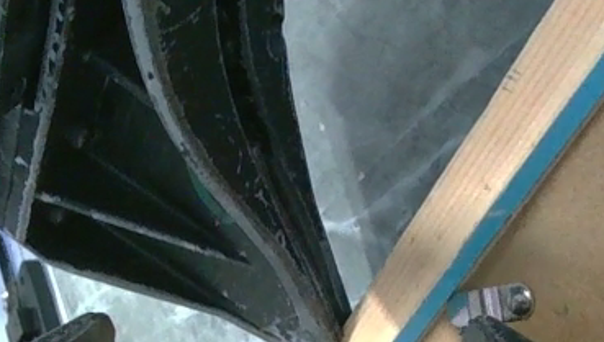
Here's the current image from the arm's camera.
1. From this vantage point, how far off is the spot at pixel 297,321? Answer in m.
0.166 metres
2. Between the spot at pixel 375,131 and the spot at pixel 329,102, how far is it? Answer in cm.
2.2 centimetres
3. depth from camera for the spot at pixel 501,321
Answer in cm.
14.2 centimetres
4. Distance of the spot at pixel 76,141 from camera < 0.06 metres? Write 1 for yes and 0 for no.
0
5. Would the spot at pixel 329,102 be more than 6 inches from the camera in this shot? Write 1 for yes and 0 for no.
1
